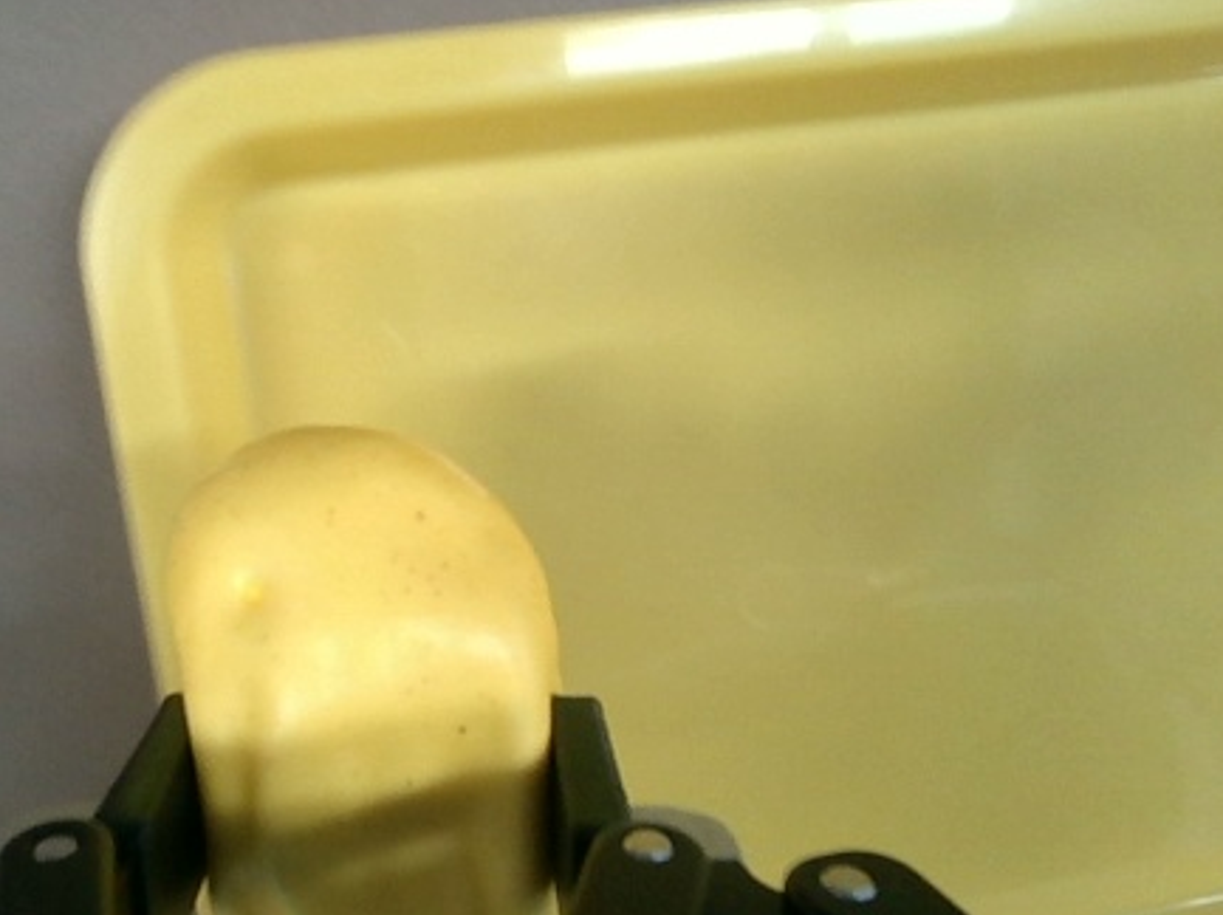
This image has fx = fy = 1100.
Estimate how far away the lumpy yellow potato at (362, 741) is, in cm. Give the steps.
True size ≈ 4.5 cm
Opposite edges: (196, 754), (546, 727)
Size in the image = sqrt((546 - 196)^2 + (754 - 727)^2) = 351 px
Depth = focal length * true size / size in the image = 1100 * 4.5 / 351 = 14.1 cm
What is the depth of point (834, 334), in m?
0.253
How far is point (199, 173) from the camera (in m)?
0.219
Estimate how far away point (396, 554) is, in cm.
14.0
